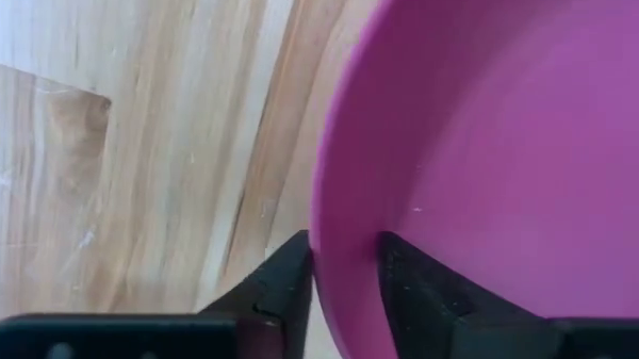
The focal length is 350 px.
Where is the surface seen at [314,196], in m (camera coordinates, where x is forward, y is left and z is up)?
(0.090, 0.001, -0.004)

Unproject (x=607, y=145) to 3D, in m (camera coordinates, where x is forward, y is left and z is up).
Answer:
(0.105, -0.088, 0.010)

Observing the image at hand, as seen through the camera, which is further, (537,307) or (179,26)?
(537,307)

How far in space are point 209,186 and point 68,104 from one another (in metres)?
0.048

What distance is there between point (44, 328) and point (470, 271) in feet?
0.375

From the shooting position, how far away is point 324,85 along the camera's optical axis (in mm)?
101

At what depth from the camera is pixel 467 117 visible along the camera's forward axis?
0.103 metres

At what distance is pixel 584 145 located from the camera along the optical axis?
0.344 ft

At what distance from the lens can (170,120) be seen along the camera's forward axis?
10.4 centimetres

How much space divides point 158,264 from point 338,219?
6.6cm

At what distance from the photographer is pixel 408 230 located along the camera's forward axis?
4.39 inches

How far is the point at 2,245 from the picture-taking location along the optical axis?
11.4 centimetres

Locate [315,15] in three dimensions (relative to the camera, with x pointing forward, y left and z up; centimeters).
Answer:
(9.6, 0.1, 4.6)

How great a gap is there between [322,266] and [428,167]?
0.045 m

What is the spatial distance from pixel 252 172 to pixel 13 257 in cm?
8.9

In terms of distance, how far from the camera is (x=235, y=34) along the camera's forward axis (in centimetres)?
9.8

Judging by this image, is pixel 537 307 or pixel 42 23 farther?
pixel 537 307

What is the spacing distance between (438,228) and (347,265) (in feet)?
0.110

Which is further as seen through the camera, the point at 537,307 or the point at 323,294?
the point at 537,307

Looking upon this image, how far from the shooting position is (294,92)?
0.334 feet

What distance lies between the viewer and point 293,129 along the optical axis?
105 millimetres
